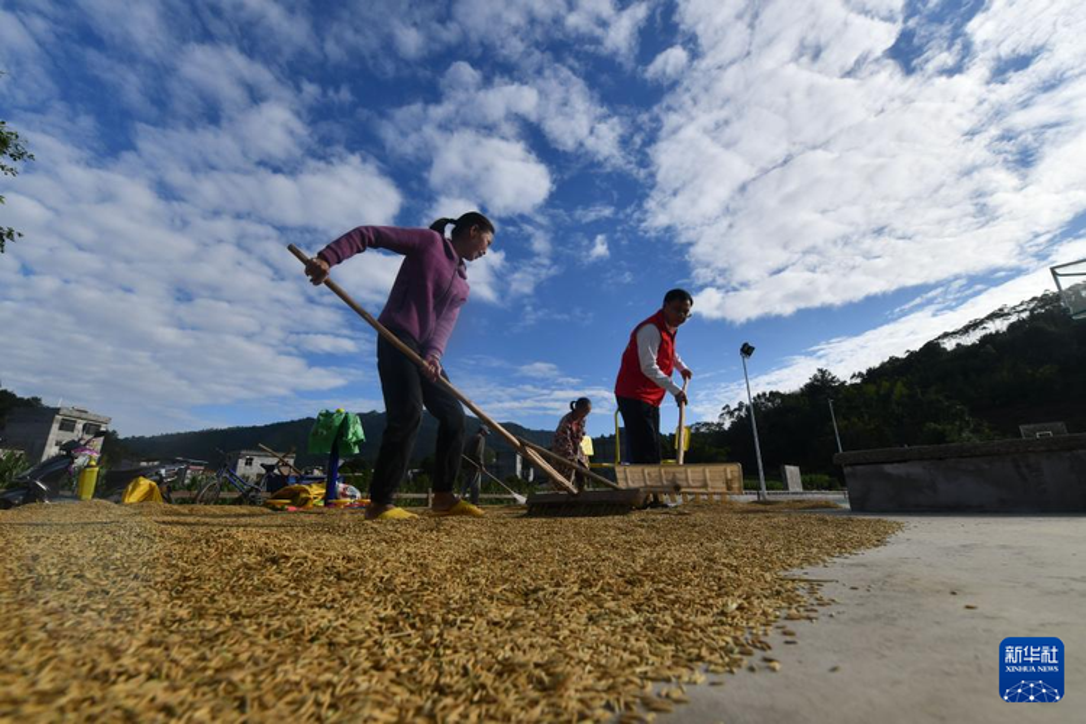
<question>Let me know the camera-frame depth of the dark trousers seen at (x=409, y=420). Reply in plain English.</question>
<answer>Looks like 2.82 m.</answer>
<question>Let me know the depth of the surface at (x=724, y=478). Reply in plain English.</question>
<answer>Looks like 3.57 m.</answer>
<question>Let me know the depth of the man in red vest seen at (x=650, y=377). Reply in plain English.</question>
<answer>Looks like 3.91 m.</answer>
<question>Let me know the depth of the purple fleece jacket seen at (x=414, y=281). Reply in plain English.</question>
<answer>Looks like 3.06 m.</answer>
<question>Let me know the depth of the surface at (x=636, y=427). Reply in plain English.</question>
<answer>Looks like 3.95 m.</answer>
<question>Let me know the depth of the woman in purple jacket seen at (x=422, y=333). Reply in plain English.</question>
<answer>Looks like 3.06 m.</answer>
